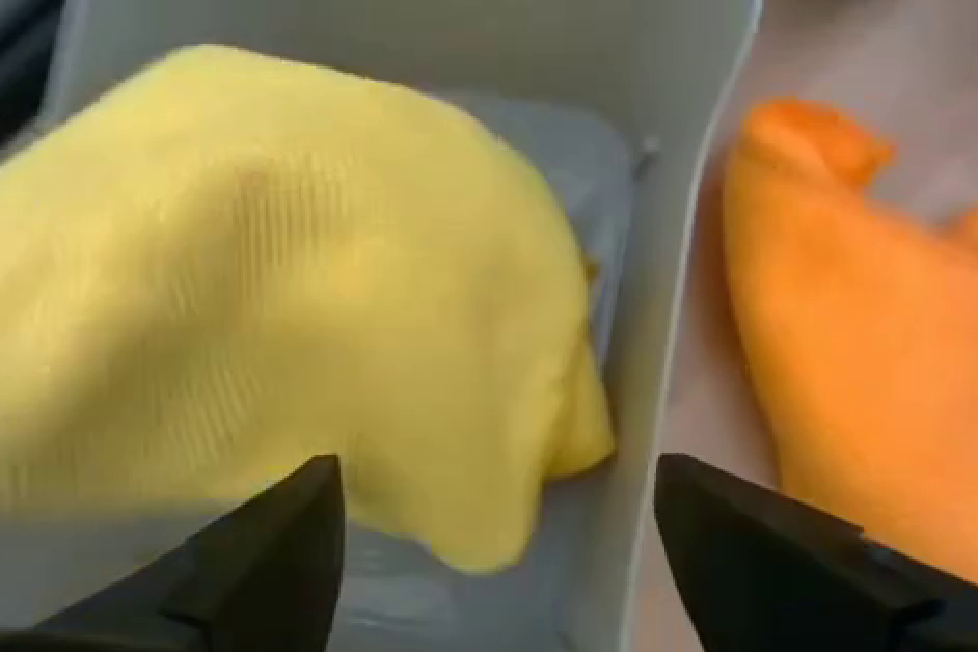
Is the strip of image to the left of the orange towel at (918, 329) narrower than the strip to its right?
no

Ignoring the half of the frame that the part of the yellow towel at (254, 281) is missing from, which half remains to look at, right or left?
left

